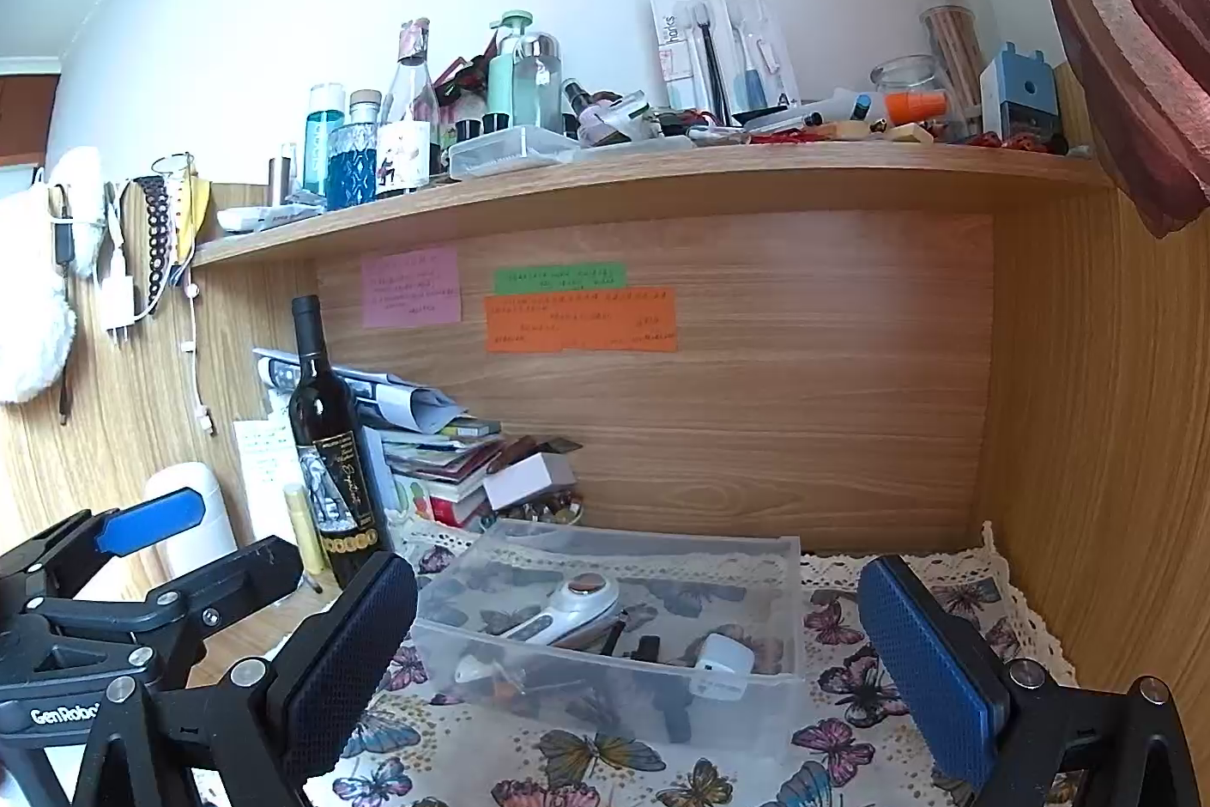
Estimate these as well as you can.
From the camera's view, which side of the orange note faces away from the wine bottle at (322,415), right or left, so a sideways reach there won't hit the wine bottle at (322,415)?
Right.
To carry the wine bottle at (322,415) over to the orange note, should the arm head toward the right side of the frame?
Yes.
